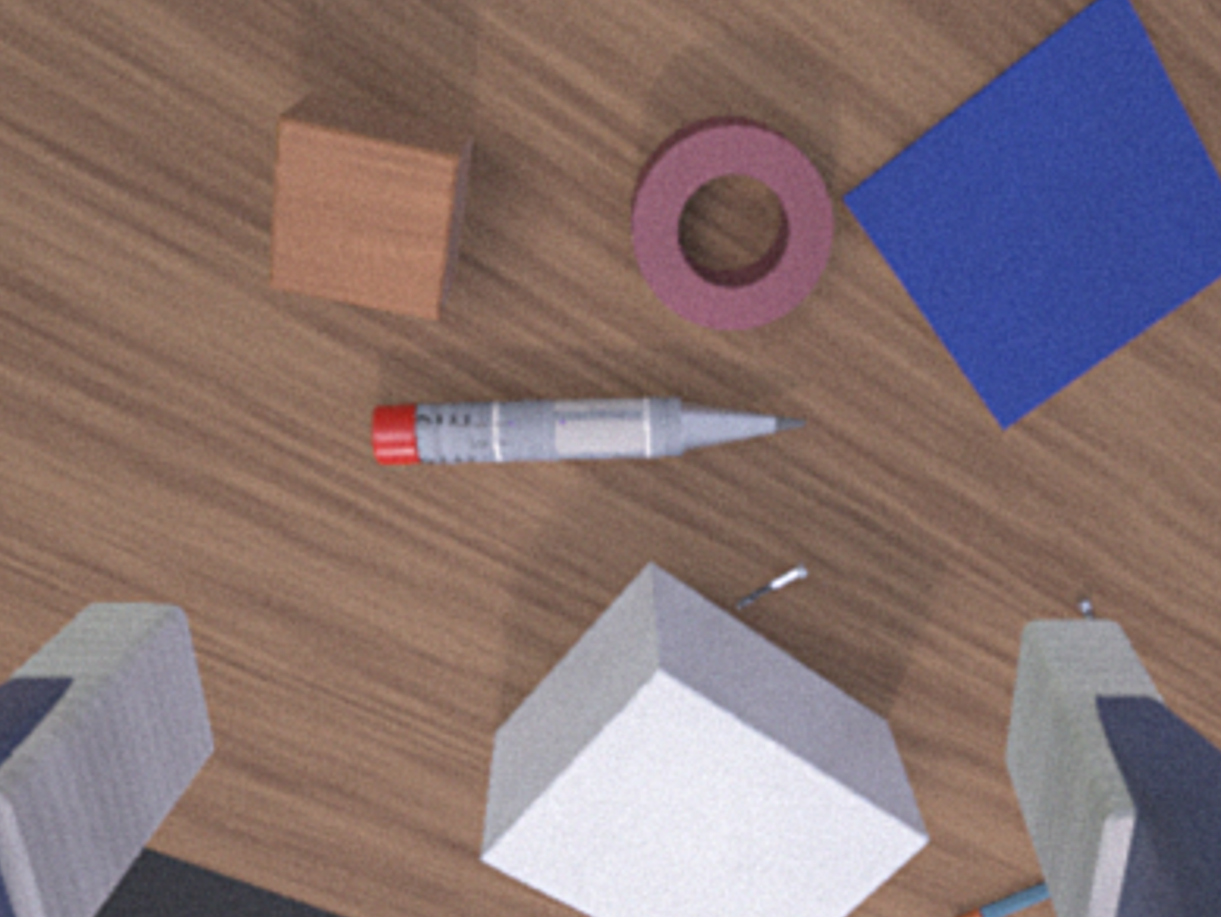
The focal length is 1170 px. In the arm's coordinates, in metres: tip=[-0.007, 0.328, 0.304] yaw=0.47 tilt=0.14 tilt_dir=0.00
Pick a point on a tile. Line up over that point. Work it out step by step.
Tile: at (1056, 211)
Where the gripper would land: (598, 189)
Gap right in the picture ~ 0.137 m
Gap up in the picture ~ -0.006 m
Picture right, in the arm's axes = (cos(yaw), sin(yaw)) = (cos(0.47), sin(0.47)) = (0.892, 0.453)
Picture up, in the arm's axes = (-sin(yaw), cos(yaw)) = (-0.453, 0.892)
Move = gap right * picture right + gap up * picture up = 0.137 * (0.892, 0.453) + (-0.006) * (-0.453, 0.892) = (0.125, 0.057) m
Target = tip + move = (-0.007, 0.328) + (0.125, 0.057) = (0.118, 0.385) m
Length of the move = sqrt(0.125**2 + 0.057**2) = 0.137 m
Lined up to begin with (within 0.02 m)? 0.137 >= 0.02, so no
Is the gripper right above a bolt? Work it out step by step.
Bolt: at (773, 585)
Where the gripper would land: (598, 189)
Gap right in the picture ~ 0.055 m
Gap up in the picture ~ -0.132 m
Picture right, in the arm's axes = (cos(yaw), sin(yaw)) = (cos(0.47), sin(0.47)) = (0.892, 0.453)
Picture up, in the arm's axes = (-sin(yaw), cos(yaw)) = (-0.453, 0.892)
Move = gap right * picture right + gap up * picture up = 0.055 * (0.892, 0.453) + (-0.132) * (-0.453, 0.892) = (0.109, -0.093) m
Target = tip + move = (-0.007, 0.328) + (0.109, -0.093) = (0.102, 0.235) m
Length of the move = sqrt(0.109**2 + (-0.093)**2) = 0.143 m
Lined up (within 0.02 m)? 0.143 >= 0.02, so no
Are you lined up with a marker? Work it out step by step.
Marker: at (557, 428)
Where the gripper would land: (598, 189)
Gap right in the picture ~ -0.015 m
Gap up in the picture ~ -0.067 m
Picture right, in the arm's axes = (cos(yaw), sin(yaw)) = (cos(0.47), sin(0.47)) = (0.892, 0.453)
Picture up, in the arm's axes = (-sin(yaw), cos(yaw)) = (-0.453, 0.892)
Move = gap right * picture right + gap up * picture up = -0.015 * (0.892, 0.453) + (-0.067) * (-0.453, 0.892) = (0.017, -0.067) m
Target = tip + move = (-0.007, 0.328) + (0.017, -0.067) = (0.010, 0.261) m
Length of the move = sqrt(0.017**2 + (-0.067)**2) = 0.069 m
Lined up (within 0.02 m)? 0.069 >= 0.02, so no
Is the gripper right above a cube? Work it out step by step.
Cube: at (368, 205)
Where the gripper would land: (598, 189)
Gap right in the picture ~ -0.057 m
Gap up in the picture ~ 0.005 m
Picture right, in the arm's axes = (cos(yaw), sin(yaw)) = (cos(0.47), sin(0.47)) = (0.892, 0.453)
Picture up, in the arm's axes = (-sin(yaw), cos(yaw)) = (-0.453, 0.892)
Move = gap right * picture right + gap up * picture up = -0.057 * (0.892, 0.453) + 0.005 * (-0.453, 0.892) = (-0.053, -0.021) m
Target = tip + move = (-0.007, 0.328) + (-0.053, -0.021) = (-0.060, 0.307) m
Length of the move = sqrt((-0.053)**2 + (-0.021)**2) = 0.057 m
Lined up (within 0.02 m)? 0.057 >= 0.02, so no
